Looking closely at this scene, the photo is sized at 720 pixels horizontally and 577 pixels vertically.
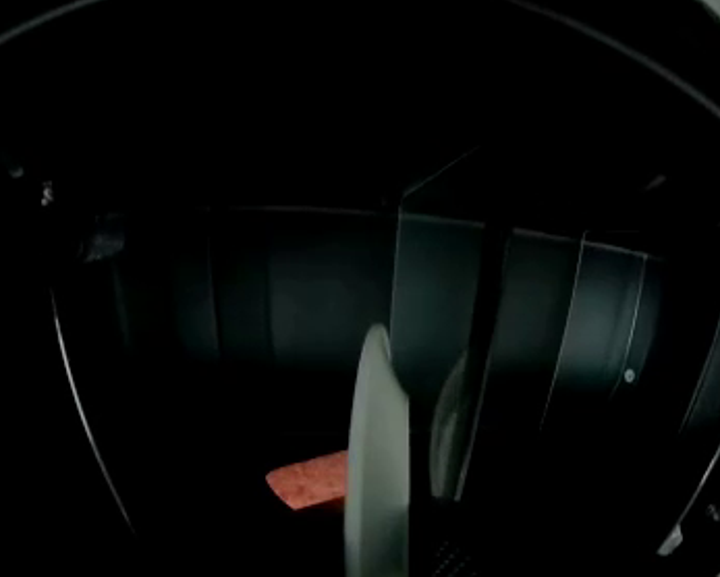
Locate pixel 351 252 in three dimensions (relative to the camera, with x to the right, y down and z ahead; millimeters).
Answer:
(-9, -39, 345)

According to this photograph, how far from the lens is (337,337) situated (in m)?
0.353

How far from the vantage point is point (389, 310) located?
34.5 centimetres

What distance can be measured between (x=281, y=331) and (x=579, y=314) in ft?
1.268

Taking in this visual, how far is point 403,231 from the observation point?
0.327 metres

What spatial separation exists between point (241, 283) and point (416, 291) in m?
0.190

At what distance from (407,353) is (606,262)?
312mm

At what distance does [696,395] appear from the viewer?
10.53 inches

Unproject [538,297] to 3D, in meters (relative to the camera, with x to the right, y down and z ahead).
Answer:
(0.220, 0.006, 0.353)

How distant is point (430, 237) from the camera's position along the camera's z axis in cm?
32.8

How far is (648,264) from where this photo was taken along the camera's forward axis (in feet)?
1.216

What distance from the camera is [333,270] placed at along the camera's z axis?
1.140 ft

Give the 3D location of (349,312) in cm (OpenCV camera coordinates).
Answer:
(-1.2, 2.6, 35.1)

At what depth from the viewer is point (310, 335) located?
1.164 ft

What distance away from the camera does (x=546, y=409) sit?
0.375 metres
